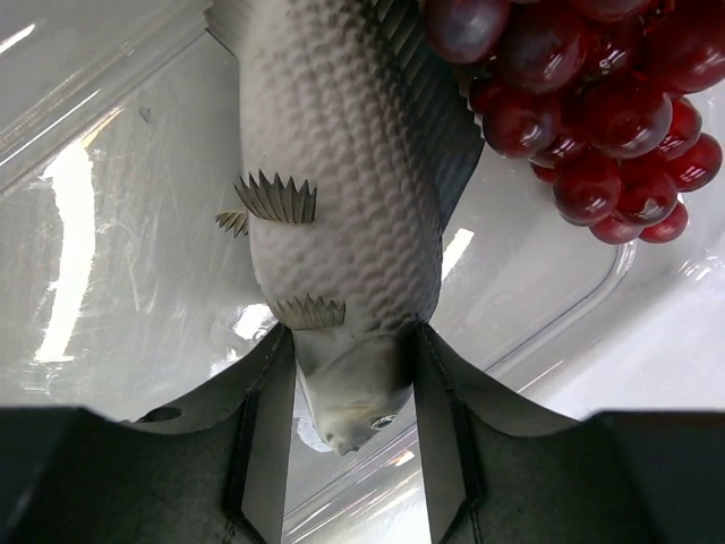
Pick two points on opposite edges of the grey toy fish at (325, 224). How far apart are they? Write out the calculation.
True size ≈ 7.1 cm
Opposite edges: (229, 230), (449, 218)
Size in pixels = √((449 − 229)² + (230 − 218)²) = 220 px
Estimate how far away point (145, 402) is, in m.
0.166
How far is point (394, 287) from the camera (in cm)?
12.5
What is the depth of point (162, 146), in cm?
12.9
